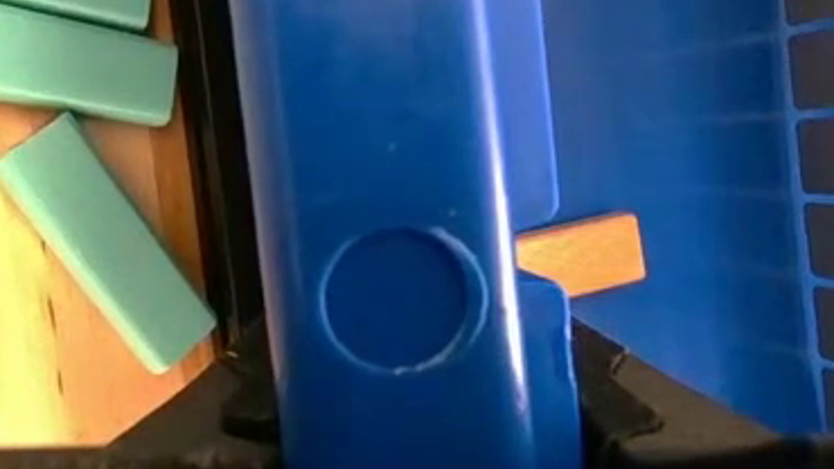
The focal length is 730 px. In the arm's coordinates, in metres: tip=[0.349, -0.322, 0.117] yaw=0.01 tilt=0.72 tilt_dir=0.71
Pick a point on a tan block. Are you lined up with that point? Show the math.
Tan block: pixel (582, 253)
Where the gripper would land if it went straight down: (164, 267)
Error right in the picture ≈ 0.140 m
Error up in the picture ≈ 0.002 m
Picture right, in the arm's axes = (cos(yaw), sin(yaw)) = (cos(0.01), sin(0.01)) = (1.000, 0.010)
Picture up, in the arm's axes = (-sin(yaw), cos(yaw)) = (-0.010, 1.000)
Move = error right × picture right + error up × picture up = 0.140 × (1.000, 0.010) + 0.002 × (-0.010, 1.000) = (0.140, 0.003) m
Target = tip + move = (0.349, -0.322) + (0.140, 0.003) = (0.489, -0.319) m
Distance to move = √(0.140² + 0.003²) = 0.140 m
Lined up (within 0.02 m)? 0.140 ≥ 0.02, so no
